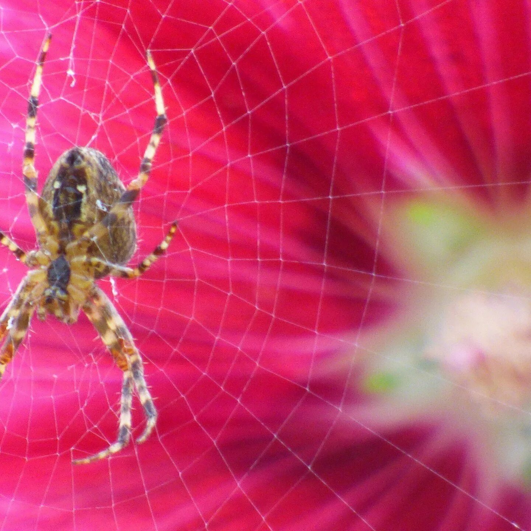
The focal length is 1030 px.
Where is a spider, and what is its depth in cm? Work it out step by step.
Location: (73, 265)
Edges: (73, 463), (148, 52)
Span in pixels = sqrt((148 - 73)**2 + (463 - 52)**2) = 418 px
Actual span ~ 3.1 cm
Depth = focal length * actual span / span in pixels = 1030 * 3.1 / 418 = 7.6 cm
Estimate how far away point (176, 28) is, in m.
0.09
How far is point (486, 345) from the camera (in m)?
0.09
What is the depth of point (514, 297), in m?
0.09
